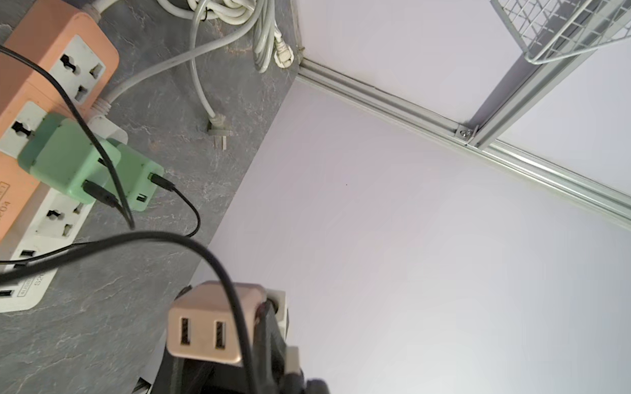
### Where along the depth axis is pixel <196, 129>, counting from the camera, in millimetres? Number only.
448

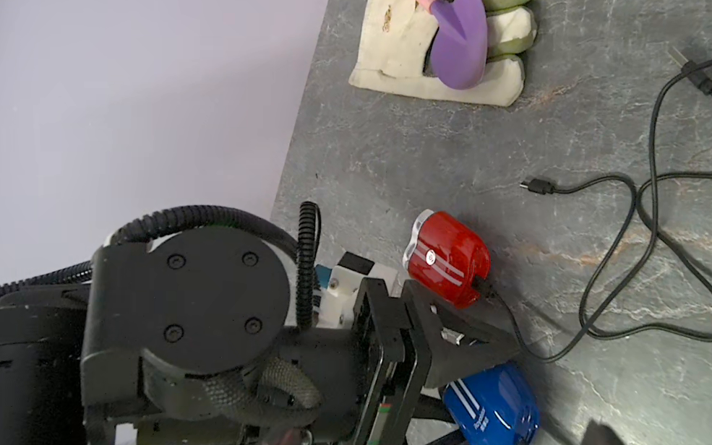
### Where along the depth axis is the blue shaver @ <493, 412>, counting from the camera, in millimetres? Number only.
285

